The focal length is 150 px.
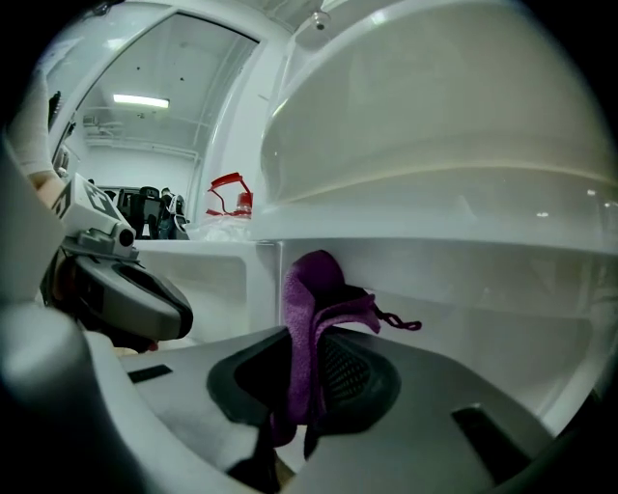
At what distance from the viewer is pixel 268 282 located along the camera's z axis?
0.452 ft

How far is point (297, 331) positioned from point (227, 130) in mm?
939

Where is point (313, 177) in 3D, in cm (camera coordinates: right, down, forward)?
(0.1, -3.2, 6.2)

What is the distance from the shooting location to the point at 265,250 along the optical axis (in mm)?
136

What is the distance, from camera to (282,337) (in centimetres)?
7.9

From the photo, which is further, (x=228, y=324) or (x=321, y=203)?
(x=228, y=324)

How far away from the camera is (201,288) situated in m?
0.184

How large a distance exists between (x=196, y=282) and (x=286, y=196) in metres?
0.205

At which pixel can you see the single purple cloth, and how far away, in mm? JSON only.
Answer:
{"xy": [312, 310], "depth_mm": 94}

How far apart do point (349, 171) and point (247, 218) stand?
0.272 metres

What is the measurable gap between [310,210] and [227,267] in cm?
16.1

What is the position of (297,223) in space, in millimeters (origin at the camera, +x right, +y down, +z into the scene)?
(-6, -13, 74)

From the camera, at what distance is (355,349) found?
0.064 m

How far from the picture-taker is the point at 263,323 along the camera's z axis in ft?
0.459

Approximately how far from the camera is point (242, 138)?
61.7cm

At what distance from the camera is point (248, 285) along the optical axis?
0.140 meters

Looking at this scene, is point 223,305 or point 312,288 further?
point 223,305

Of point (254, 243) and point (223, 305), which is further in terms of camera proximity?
point (223, 305)
